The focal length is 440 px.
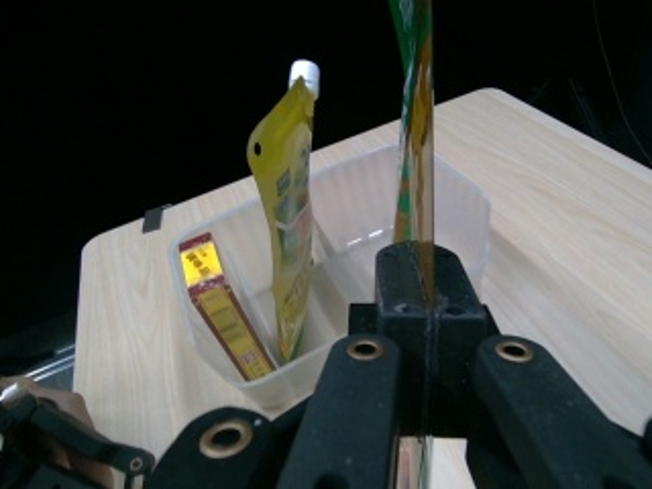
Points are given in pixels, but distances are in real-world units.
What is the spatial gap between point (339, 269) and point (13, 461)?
0.934ft

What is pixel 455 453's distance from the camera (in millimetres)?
288

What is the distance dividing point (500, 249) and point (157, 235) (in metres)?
0.392

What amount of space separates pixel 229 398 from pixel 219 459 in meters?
0.330

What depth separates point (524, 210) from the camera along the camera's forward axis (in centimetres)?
43.7

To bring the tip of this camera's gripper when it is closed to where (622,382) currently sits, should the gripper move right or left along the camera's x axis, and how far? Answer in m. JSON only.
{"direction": "right", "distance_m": 0.189}

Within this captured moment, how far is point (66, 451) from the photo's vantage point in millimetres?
213

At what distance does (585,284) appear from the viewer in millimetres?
356

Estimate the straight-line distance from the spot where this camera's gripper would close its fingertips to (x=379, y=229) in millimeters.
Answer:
351

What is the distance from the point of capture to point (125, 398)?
387 millimetres

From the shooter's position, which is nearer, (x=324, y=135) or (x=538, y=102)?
(x=324, y=135)

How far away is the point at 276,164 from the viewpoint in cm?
24.7

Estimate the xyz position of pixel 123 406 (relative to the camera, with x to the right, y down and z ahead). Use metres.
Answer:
(-0.167, 0.134, 0.382)

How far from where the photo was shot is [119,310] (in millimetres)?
469

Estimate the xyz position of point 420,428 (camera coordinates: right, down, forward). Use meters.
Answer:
(0.018, 0.034, 0.080)

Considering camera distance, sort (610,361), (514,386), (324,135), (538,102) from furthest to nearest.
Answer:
(538,102) → (324,135) → (610,361) → (514,386)

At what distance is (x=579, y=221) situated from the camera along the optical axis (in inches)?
16.14

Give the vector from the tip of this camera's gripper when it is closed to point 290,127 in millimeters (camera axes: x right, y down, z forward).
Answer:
(-40, -77, 150)

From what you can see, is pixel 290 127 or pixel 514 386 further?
pixel 290 127

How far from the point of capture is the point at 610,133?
1.331 m

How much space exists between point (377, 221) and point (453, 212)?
9.1 centimetres

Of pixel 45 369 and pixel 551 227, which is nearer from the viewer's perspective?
pixel 551 227

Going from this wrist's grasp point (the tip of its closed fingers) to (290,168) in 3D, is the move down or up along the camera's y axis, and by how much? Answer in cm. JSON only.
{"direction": "up", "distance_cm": 5.4}

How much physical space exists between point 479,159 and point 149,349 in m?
0.410

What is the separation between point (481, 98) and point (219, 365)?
0.526 meters

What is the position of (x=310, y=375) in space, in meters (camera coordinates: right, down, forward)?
(-0.011, 0.097, 0.330)

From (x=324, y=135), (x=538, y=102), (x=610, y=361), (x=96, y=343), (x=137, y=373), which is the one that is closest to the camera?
(x=610, y=361)
